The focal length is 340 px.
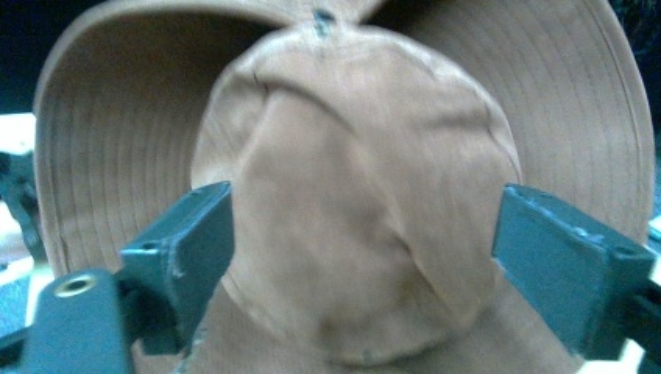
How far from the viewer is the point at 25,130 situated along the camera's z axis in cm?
29.5

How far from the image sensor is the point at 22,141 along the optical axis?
0.287 metres
